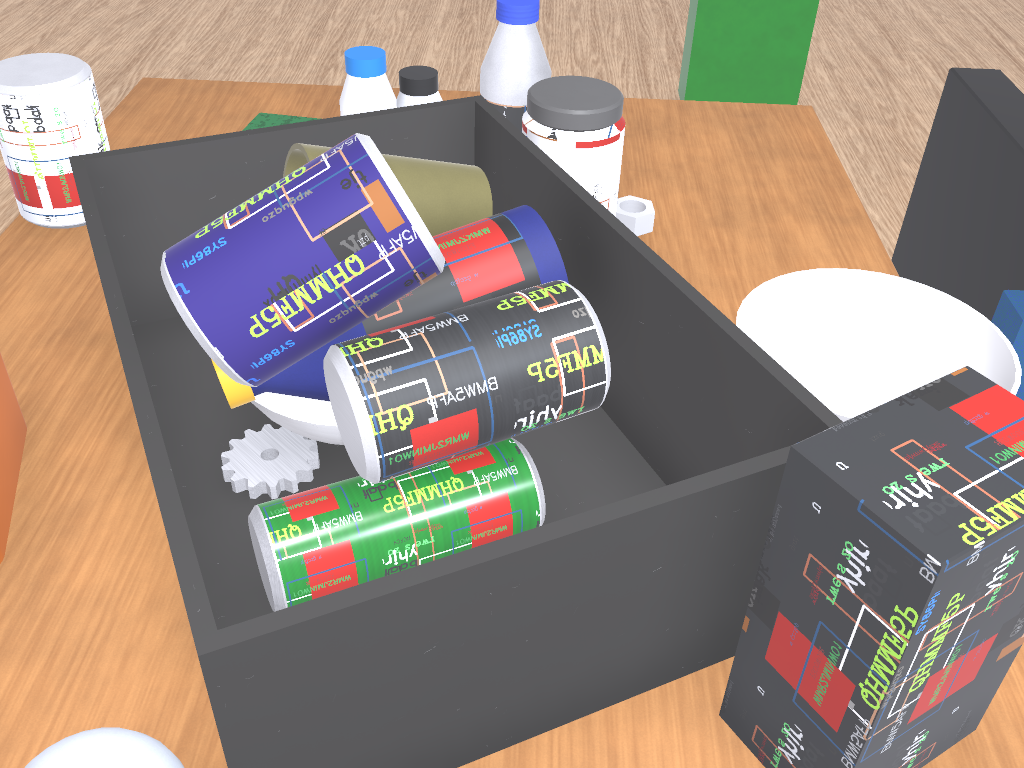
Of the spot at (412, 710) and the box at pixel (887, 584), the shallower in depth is the box at pixel (887, 584).
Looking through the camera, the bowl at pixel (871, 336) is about 0.642 meters away.
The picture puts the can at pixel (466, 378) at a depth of 0.434 meters.
